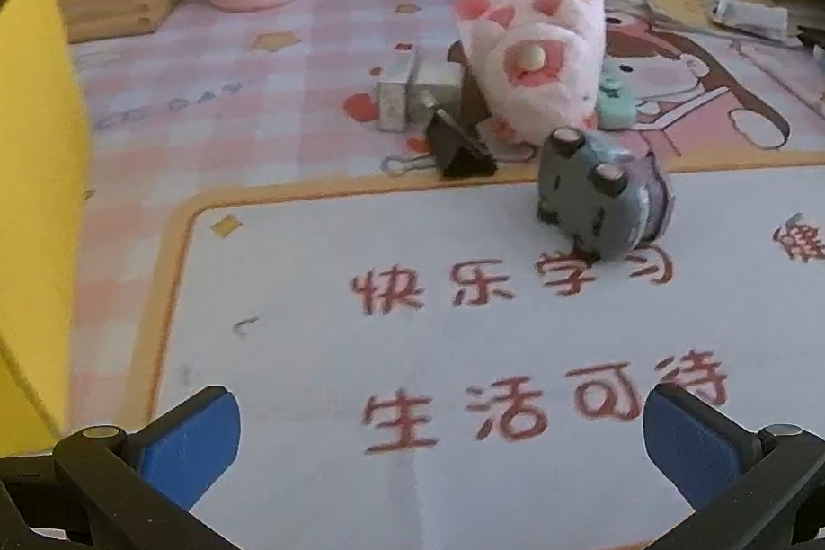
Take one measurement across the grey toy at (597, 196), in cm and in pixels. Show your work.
Physical size ≈ 6.0 cm
Opposite edges: (538, 168), (664, 228)
Size in pixels = √((664 - 538)² + (228 - 168)²) = 140 px
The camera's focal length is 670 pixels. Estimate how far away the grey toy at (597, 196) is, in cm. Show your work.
Distance from the camera = focal length · physical size / size in pixels = 670 · 6.0 / 140 = 28.7 cm
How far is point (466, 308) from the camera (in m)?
0.260
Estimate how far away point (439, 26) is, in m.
0.472
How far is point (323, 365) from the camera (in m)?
0.237
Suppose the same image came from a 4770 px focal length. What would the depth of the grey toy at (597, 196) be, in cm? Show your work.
Distance from the camera = focal length · physical size / size in pixels = 4770 · 6.0 / 140 = 204.4 cm
